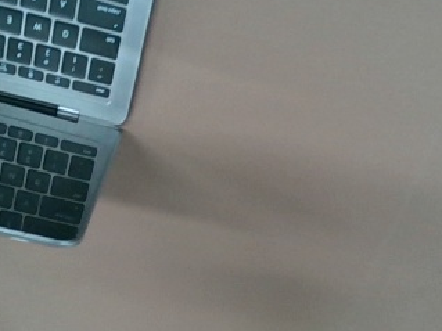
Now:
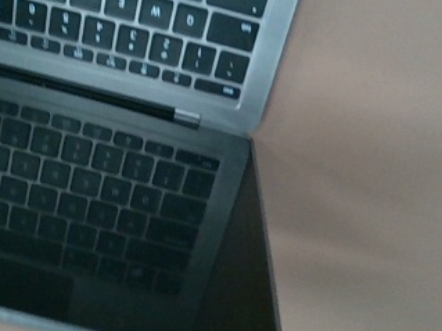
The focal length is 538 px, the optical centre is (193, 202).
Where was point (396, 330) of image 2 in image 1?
[259, 292]
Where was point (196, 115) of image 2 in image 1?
[75, 111]
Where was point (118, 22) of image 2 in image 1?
[7, 36]
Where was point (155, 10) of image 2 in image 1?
[37, 26]
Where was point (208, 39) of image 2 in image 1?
[81, 49]
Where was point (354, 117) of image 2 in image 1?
[203, 111]
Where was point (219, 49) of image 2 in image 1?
[90, 57]
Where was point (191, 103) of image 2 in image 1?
[71, 100]
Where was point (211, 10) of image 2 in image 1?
[81, 26]
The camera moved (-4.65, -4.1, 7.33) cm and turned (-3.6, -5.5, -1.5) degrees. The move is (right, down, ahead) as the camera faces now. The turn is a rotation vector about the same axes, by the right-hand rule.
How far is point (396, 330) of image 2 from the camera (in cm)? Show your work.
Match in image 1: (259, 292)
Lens distortion: small
With the camera's turn undone = (259, 292) rotated by (3.6, 5.5, 1.5) degrees = (309, 261)
Parallax in x = 309 - 396 = -87 px
Pixels from centre = 309 - 193 = 116 px
Depth = (focal length * move right - pixels from centre * move ahead) / parallax = (538 * (-4.65) - 116 * 7.33) / (-87) = (-2501.7 - 850.28) / (-87) = -3351.98 / (-87) = 38.5 cm
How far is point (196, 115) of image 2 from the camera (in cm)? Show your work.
Match in image 1: (75, 111)
Lens distortion: small
With the camera's turn undone = (75, 111) rotated by (3.6, 5.5, 1.5) degrees = (130, 75)
Parallax in x = 130 - 196 = -66 px
Pixels from centre = 130 - 193 = -63 px
Depth = (focal length * move right - pixels from centre * move ahead) / parallax = (538 * (-4.65) - (-63) * 7.33) / (-66) = (-2501.7 - (-461.79)) / (-66) = -2039.91 / (-66) = 30.9 cm
